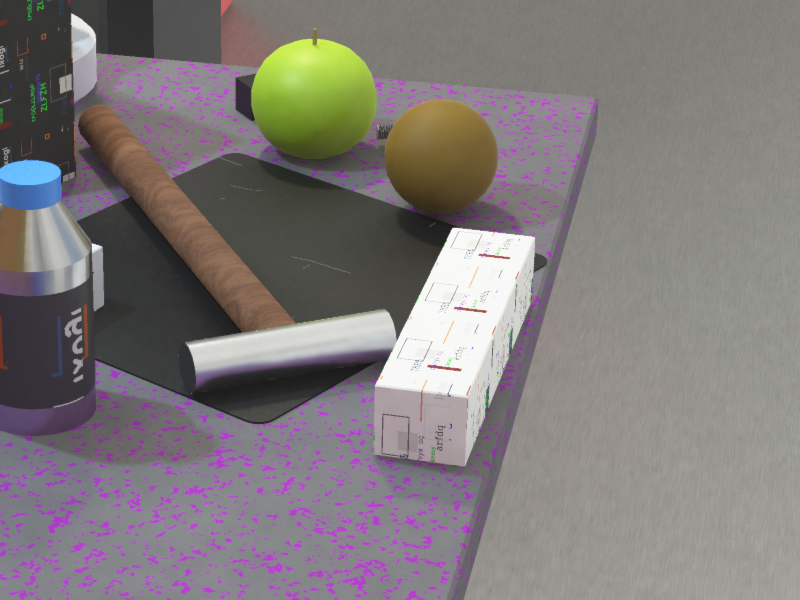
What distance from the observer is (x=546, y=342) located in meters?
3.153

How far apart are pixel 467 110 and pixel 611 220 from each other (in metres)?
1.948

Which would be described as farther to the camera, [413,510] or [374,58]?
[374,58]

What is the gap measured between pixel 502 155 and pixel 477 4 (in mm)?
2585

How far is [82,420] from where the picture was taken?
1.324 m

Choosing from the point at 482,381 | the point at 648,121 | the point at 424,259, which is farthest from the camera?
the point at 648,121

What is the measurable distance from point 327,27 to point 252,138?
2.453 m

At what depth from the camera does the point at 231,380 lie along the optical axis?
1.350m

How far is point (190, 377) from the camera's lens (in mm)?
1349

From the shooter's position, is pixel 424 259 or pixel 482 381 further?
pixel 424 259

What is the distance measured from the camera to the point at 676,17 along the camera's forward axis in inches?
164.31

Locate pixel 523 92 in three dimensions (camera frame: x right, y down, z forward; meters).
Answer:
(0.081, -0.136, 1.742)

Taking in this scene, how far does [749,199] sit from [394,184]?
2055mm

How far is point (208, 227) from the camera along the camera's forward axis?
1.478 meters

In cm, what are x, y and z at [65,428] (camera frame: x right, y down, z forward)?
(-16.6, 6.4, 131.7)

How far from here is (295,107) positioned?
1592 mm

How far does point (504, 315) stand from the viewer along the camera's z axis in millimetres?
1364
